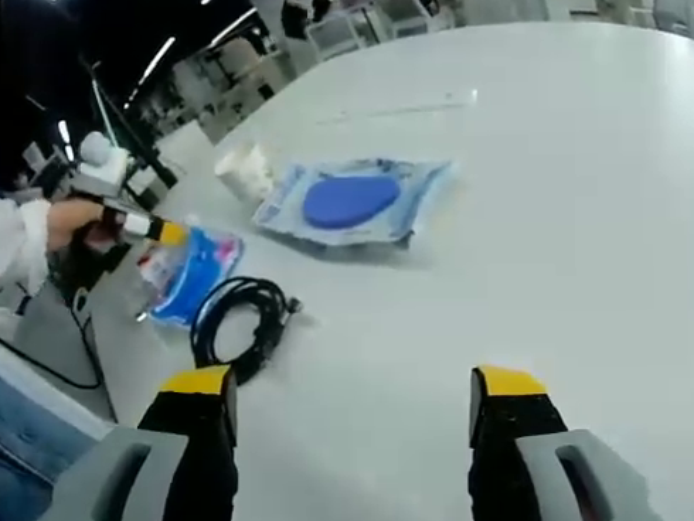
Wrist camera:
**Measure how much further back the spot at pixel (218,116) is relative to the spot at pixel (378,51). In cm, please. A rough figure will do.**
about 349 centimeters

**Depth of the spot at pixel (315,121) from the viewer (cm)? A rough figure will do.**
about 54 centimeters

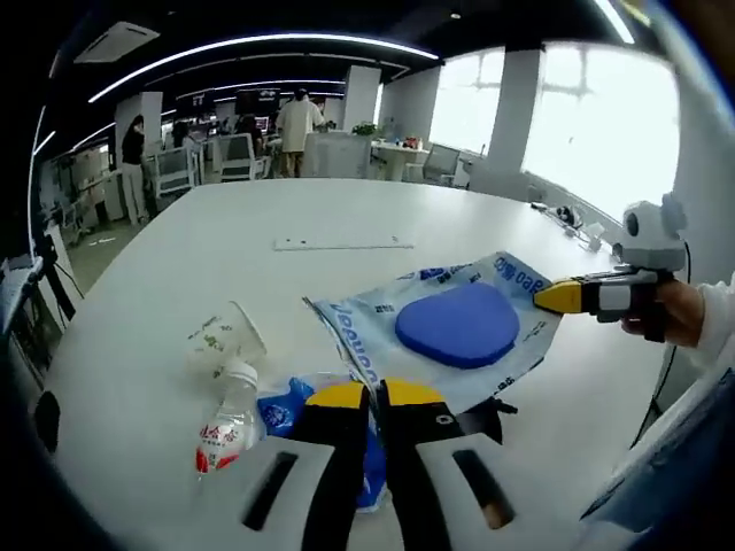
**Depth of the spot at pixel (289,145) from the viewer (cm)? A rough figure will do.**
about 226 centimeters

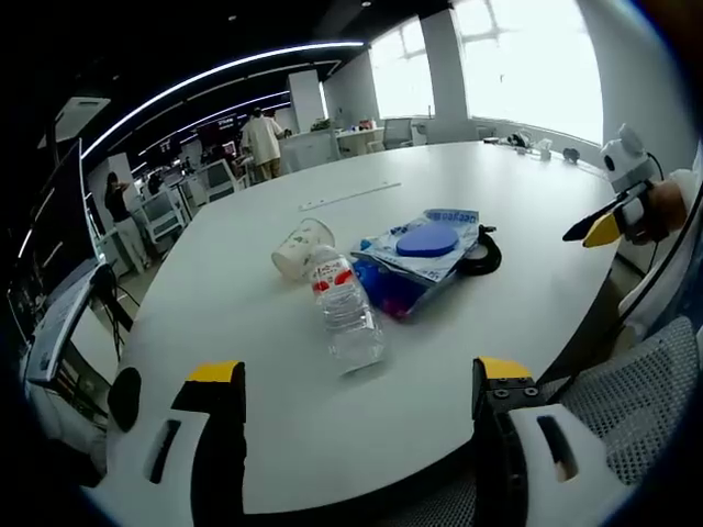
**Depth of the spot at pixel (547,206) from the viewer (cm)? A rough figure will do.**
about 42 centimeters

